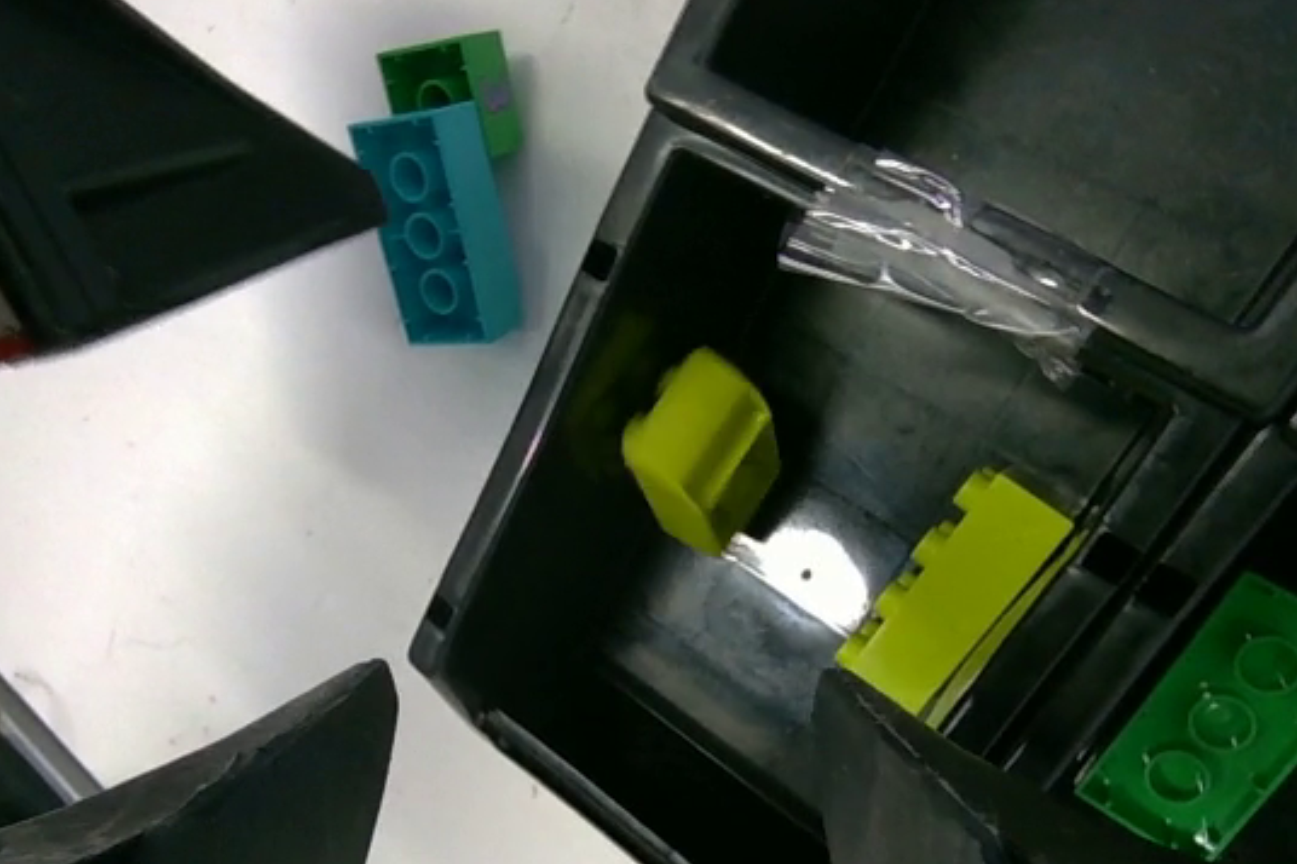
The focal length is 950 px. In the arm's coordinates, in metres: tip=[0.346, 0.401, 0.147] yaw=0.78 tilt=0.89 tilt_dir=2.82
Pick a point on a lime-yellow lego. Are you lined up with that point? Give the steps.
Lime-yellow lego: at (702, 456)
Where the gripper would land if lowered vertically: (842, 596)
Error right in the image ≈ -0.020 m
Error up in the image ≈ 0.037 m
Image right, in the arm's axes = (cos(yaw), sin(yaw)) = (cos(0.78), sin(0.78)) = (0.711, 0.703)
Image up, in the arm's axes = (-sin(yaw), cos(yaw)) = (-0.703, 0.711)
Move = error right · image right + error up · image up = -0.020 · (0.711, 0.703) + 0.037 · (-0.703, 0.711) = (-0.040, 0.012) m
Goal = tip + move = (0.346, 0.401) + (-0.040, 0.012) = (0.306, 0.413) m
Distance to move = √((-0.040)² + 0.012²) = 0.042 m
Lined up (within 0.02 m)? 0.042 ≥ 0.02, so no
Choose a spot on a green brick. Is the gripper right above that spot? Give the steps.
Green brick: at (1274, 671)
Where the gripper would land if lowered vertically: (842, 596)
Error right in the image ≈ 0.098 m
Error up in the image ≈ -0.010 m
Image right, in the arm's axes = (cos(yaw), sin(yaw)) = (cos(0.78), sin(0.78)) = (0.711, 0.703)
Image up, in the arm's axes = (-sin(yaw), cos(yaw)) = (-0.703, 0.711)
Move = error right · image right + error up · image up = 0.098 · (0.711, 0.703) + (-0.010) · (-0.703, 0.711) = (0.077, 0.062) m
Goal = tip + move = (0.346, 0.401) + (0.077, 0.062) = (0.423, 0.463) m
Distance to move = √(0.077² + 0.062²) = 0.099 m
Lined up (within 0.02 m)? 0.099 ≥ 0.02, so no
